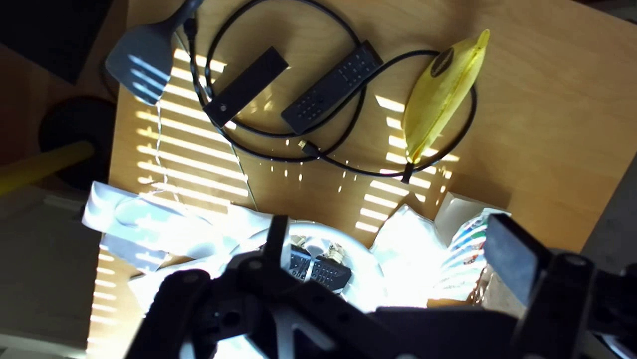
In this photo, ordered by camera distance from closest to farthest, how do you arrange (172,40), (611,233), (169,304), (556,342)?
(556,342) → (169,304) → (172,40) → (611,233)

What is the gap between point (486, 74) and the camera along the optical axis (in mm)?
609

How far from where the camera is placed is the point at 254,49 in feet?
1.879

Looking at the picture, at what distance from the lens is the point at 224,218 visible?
0.657 meters

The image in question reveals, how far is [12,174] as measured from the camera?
3.013 ft

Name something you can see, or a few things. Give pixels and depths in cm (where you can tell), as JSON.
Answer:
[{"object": "cable", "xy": [312, 149]}, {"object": "bowl", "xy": [365, 271], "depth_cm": 61.5}, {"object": "remote", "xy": [328, 272], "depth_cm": 64.1}, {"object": "book", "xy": [468, 247], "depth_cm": 67.0}]

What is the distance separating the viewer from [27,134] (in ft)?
4.409

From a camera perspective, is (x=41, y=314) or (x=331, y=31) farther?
(x=41, y=314)

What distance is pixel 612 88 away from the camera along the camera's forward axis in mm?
631

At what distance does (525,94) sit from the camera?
62.5 centimetres

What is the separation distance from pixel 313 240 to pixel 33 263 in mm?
856

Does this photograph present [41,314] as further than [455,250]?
Yes

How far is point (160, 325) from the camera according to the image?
88mm

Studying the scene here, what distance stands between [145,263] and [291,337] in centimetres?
64.7

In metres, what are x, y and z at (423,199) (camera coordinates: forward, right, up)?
(0.673, 0.188, -0.032)

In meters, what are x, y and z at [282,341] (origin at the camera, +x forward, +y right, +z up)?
(0.098, -0.010, -0.043)

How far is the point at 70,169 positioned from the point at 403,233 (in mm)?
1266

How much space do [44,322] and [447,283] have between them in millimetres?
865
